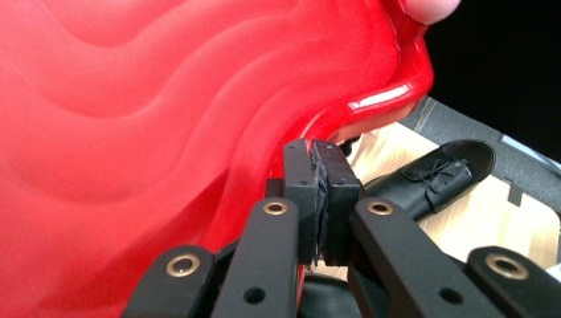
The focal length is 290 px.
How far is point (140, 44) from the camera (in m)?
0.106
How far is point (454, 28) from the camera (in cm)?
113.1
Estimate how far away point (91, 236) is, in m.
0.093
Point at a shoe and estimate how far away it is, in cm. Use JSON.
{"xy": [435, 179], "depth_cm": 41.8}
